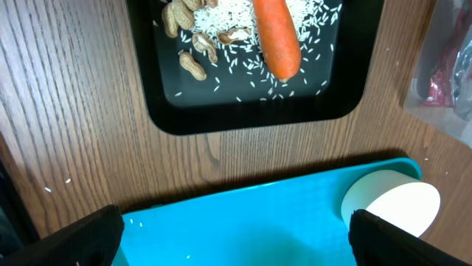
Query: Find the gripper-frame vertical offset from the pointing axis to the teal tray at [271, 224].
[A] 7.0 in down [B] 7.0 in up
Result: A
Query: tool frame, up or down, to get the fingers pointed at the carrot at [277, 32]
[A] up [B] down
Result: A
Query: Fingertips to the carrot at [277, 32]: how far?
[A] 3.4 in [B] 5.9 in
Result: B
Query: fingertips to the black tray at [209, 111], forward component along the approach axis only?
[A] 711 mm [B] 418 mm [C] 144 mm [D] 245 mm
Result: C
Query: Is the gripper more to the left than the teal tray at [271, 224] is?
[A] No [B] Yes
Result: B
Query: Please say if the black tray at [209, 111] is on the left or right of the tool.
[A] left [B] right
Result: A
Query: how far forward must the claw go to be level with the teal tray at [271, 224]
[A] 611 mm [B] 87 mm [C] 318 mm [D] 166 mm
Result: D
